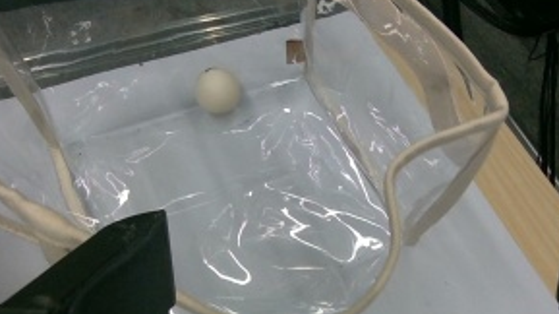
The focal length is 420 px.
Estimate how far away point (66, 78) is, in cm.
38.6
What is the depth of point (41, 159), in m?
0.353
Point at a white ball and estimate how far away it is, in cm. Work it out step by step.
Location: (217, 92)
Edges: (218, 68), (218, 113)
Size in the image = 113 − 68 = 45 px
Physical size ≈ 4.4 cm
Depth = focal length × physical size / size in the image = 420 × 4.4 / 45 = 41.1 cm
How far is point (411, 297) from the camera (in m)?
0.353
